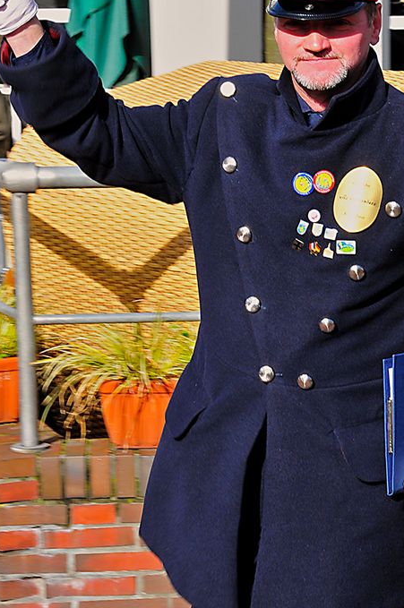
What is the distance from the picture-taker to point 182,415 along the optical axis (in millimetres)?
2815

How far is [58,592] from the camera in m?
4.02

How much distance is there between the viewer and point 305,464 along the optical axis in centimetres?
265

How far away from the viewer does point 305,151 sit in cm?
265

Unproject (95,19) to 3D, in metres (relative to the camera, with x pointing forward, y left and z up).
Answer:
(5.53, 0.43, 1.14)

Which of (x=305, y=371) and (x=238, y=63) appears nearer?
(x=305, y=371)

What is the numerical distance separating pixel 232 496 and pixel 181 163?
0.69 metres

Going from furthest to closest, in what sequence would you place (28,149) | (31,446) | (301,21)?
(28,149) → (31,446) → (301,21)

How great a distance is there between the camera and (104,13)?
5522mm

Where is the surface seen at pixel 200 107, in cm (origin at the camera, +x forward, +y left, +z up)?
(282, 0, 40)

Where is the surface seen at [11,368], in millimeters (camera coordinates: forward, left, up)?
(4272, 585, -197)

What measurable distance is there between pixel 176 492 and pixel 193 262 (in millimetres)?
1831

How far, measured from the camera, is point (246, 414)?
2681 mm

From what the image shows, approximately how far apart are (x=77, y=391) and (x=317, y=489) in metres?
1.66

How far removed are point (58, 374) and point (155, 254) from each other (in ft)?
1.70

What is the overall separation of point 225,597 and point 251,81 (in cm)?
103

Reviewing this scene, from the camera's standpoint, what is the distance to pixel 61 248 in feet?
14.8

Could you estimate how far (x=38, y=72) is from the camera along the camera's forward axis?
260 cm

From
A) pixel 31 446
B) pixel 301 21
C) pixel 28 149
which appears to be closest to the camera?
pixel 301 21

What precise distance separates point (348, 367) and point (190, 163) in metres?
0.54

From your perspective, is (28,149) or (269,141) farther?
(28,149)

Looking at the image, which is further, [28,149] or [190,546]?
[28,149]

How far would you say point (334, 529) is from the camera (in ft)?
8.68
